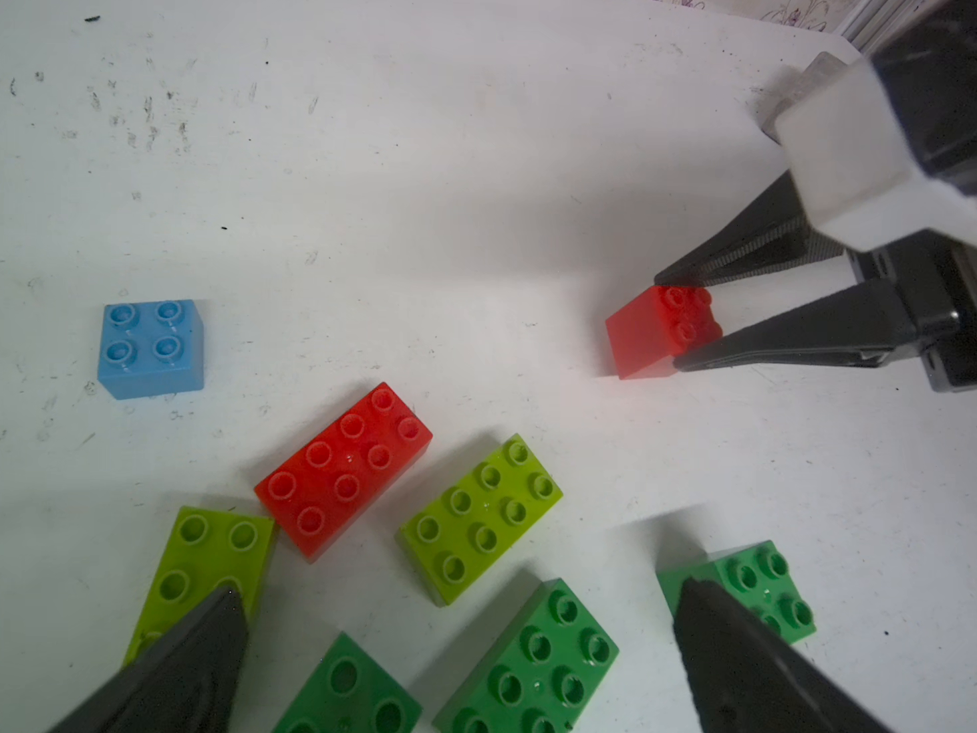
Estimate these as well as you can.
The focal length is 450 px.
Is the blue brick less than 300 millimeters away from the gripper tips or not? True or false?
true
